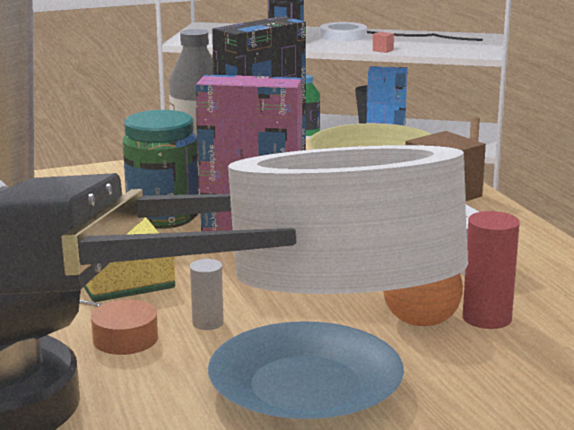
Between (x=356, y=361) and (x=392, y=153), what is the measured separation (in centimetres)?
34.4

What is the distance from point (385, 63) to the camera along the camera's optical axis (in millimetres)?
4421

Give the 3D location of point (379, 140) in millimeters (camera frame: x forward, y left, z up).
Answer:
(1315, -112, 90)

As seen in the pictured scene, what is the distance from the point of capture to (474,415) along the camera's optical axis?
757mm

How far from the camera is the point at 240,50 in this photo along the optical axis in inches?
40.73

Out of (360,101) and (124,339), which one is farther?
(360,101)

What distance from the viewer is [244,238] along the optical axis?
0.42 m

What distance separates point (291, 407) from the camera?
76.1cm

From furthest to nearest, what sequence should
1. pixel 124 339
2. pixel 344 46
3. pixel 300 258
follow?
1. pixel 344 46
2. pixel 124 339
3. pixel 300 258

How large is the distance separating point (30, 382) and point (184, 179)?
0.37 m

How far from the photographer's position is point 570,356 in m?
0.83

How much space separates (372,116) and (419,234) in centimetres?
221.0

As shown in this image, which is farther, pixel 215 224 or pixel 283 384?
pixel 215 224

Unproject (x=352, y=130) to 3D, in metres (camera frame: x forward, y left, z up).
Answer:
(1.323, -0.080, 0.103)

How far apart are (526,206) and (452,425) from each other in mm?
2238

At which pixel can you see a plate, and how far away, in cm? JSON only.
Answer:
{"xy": [306, 370], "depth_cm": 80.8}

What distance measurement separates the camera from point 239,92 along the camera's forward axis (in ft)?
3.20

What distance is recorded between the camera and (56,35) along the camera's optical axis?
494.1cm
